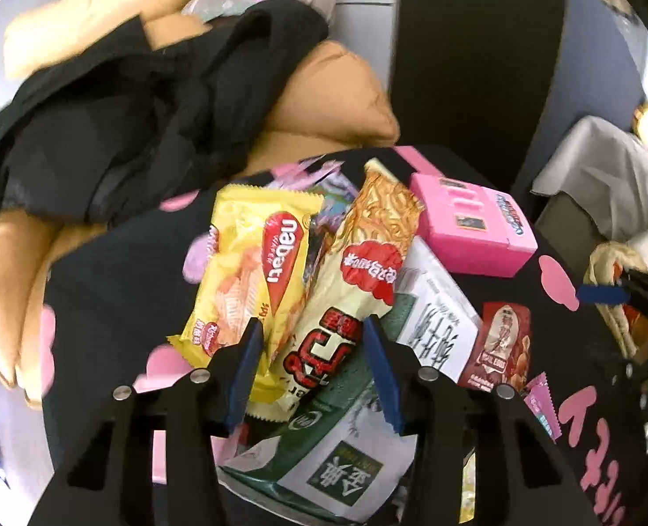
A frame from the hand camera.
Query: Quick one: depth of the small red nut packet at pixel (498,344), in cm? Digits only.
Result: 14.7
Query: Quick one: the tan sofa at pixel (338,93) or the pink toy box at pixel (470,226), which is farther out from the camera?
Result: tan sofa
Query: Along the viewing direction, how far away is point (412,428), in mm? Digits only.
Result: 65
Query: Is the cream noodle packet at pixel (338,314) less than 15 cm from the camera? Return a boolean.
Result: True
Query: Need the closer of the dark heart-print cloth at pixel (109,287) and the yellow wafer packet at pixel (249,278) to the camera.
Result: yellow wafer packet
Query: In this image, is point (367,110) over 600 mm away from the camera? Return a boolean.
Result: False
